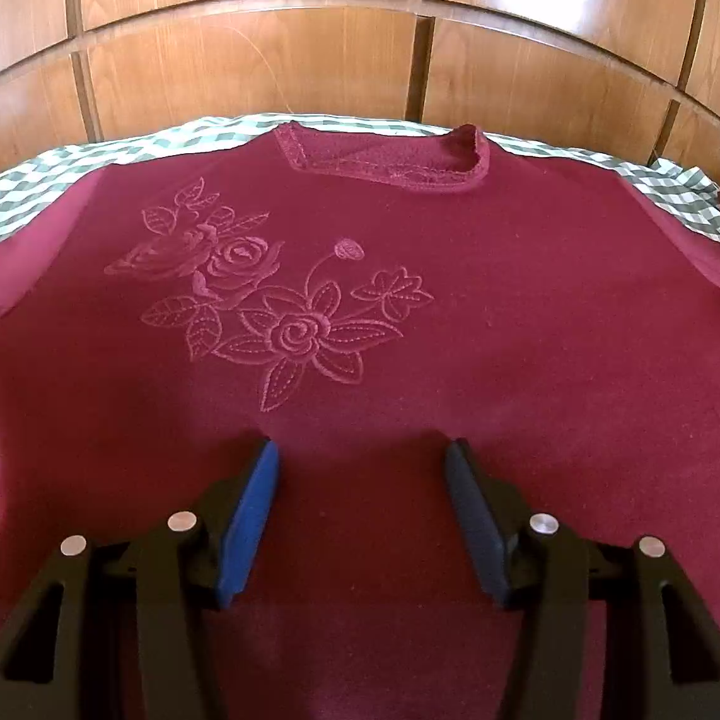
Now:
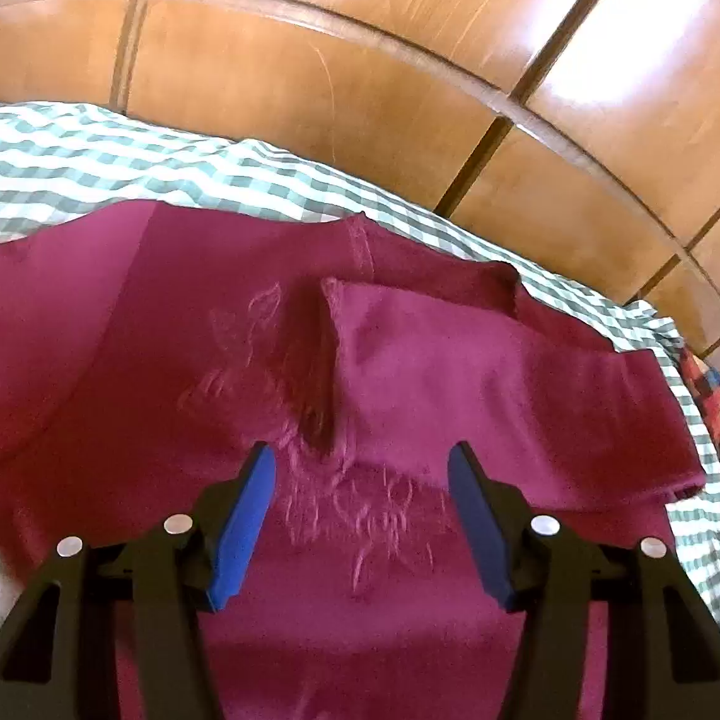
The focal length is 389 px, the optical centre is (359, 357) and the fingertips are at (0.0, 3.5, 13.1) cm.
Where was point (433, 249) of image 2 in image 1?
[381, 134]
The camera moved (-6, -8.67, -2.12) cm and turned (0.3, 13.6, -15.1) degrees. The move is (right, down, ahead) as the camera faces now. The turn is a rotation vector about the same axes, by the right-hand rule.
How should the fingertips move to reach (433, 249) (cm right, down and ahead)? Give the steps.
In image 1: (381, 134)
Lens distortion: too large to triangulate
Depth: about 29.5 cm
Right of the camera: about 5.8 cm
Down from the camera: about -8.5 cm
From the fingertips = (right, down, depth) - fingertips = (5.8, -8.5, 29.5) - (0.0, 3.5, 13.1) = (5.8, -12.0, 16.4) cm
If I closed now, would that point be between the fingertips? no
